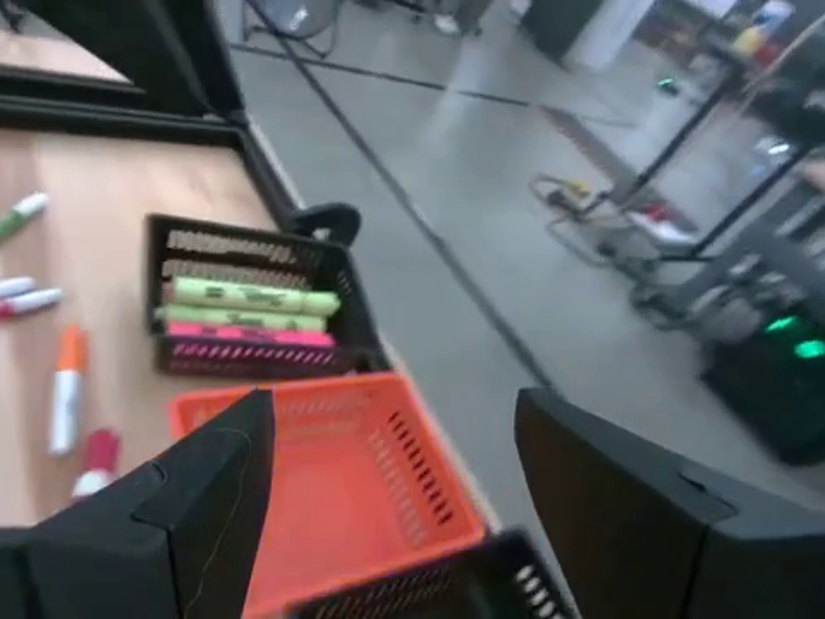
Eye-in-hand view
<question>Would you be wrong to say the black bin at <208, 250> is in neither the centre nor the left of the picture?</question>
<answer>yes</answer>
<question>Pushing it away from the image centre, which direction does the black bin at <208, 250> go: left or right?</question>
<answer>left</answer>
